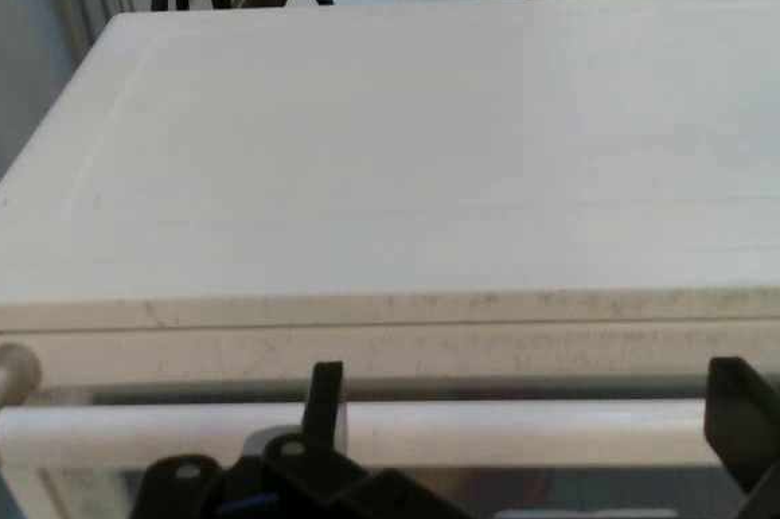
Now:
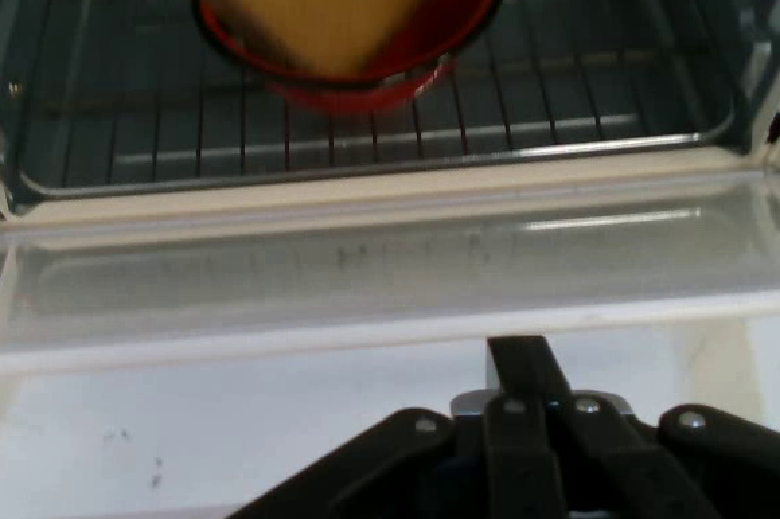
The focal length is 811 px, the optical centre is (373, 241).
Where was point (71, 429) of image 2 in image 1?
out of view
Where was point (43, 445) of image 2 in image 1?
out of view
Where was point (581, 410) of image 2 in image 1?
on the gripper
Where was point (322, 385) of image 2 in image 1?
out of view
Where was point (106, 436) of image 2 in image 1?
out of view
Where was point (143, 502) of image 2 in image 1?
out of view
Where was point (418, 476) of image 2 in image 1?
moved
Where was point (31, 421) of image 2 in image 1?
out of view
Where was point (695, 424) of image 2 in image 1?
on the gripper
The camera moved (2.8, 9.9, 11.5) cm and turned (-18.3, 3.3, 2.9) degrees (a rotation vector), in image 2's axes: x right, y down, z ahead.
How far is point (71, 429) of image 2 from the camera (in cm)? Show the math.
In image 1: out of view, so can't triangulate
Depth ≈ 40.7 cm
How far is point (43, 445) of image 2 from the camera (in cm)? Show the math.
In image 1: out of view, so can't triangulate
Depth ≈ 40.4 cm
